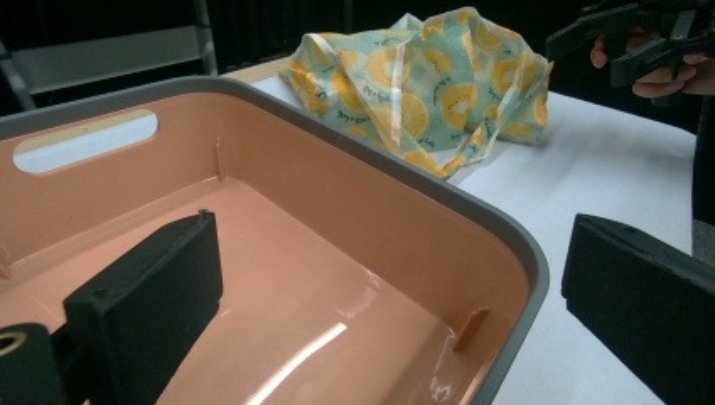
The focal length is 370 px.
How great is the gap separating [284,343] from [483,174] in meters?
0.253

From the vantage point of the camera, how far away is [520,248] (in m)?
0.165

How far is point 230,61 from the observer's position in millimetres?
2177

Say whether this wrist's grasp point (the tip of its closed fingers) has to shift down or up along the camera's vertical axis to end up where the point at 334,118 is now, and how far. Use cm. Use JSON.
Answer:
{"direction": "up", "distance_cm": 7.7}

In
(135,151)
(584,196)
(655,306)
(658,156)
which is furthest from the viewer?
(658,156)

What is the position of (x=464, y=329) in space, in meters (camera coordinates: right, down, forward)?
(0.059, 0.070, 0.201)

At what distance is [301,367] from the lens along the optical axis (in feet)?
0.657

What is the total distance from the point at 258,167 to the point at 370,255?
0.118 m

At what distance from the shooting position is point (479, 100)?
1.329 ft

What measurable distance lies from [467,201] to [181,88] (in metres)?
0.215

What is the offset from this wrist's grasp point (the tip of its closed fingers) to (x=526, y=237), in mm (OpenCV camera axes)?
(66, 8, 49)

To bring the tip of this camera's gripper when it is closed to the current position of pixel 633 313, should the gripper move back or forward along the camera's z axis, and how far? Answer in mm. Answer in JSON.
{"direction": "back", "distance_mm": 44}

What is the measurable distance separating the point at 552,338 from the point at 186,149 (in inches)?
11.52

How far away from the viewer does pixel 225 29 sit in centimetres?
205.4

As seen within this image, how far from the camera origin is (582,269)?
7.9cm

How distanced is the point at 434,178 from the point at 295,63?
7.83 inches

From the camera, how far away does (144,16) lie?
156.1 centimetres

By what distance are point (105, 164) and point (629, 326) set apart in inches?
11.41

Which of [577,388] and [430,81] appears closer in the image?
[577,388]

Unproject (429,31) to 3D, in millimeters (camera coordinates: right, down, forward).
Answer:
(66, -158, 335)

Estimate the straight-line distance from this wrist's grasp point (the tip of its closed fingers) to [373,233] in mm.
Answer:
124

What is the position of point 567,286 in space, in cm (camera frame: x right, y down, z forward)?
(4.9, 1.9, 8.5)

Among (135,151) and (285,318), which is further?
(135,151)

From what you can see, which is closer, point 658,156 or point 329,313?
point 329,313

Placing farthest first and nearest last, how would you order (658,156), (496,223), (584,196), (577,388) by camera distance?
1. (658,156)
2. (584,196)
3. (577,388)
4. (496,223)

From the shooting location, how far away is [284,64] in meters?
0.599

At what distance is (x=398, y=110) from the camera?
0.303 m
